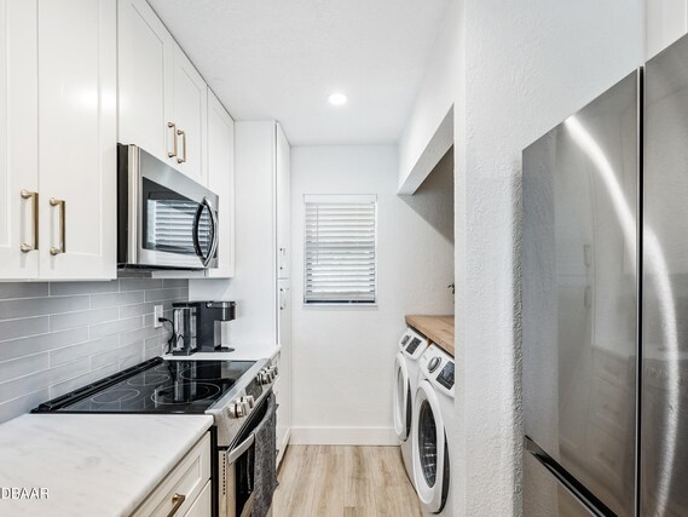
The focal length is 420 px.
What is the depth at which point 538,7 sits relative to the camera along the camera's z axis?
1360mm

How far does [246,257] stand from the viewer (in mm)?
2876

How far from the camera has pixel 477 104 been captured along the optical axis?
136 cm

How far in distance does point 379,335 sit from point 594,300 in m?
2.67

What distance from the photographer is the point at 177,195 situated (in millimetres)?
1675

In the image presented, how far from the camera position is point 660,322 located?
2.44 feet

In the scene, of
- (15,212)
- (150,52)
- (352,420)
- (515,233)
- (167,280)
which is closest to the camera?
(15,212)

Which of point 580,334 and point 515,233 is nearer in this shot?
point 580,334

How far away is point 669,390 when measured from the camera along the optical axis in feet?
2.36

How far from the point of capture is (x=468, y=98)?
1.36 metres

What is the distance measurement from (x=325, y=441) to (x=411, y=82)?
276cm

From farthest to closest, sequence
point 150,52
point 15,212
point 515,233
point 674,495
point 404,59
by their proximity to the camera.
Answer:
point 404,59 → point 150,52 → point 515,233 → point 15,212 → point 674,495

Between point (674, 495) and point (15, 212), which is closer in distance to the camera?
point (674, 495)

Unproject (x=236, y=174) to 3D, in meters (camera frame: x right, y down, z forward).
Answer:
(-0.74, -0.57, 2.88)

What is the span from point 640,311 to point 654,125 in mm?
337

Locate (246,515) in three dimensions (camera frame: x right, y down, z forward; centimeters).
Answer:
(-38, 101, 166)

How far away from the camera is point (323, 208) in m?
3.55

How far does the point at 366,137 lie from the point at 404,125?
0.39 meters

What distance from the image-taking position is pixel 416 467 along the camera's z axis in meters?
2.35

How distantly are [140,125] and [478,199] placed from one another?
3.98ft

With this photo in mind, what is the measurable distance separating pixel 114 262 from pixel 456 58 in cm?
133

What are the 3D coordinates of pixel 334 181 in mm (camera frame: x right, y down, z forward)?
(-82, -645, 3530)

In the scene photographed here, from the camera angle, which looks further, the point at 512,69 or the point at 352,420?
the point at 352,420
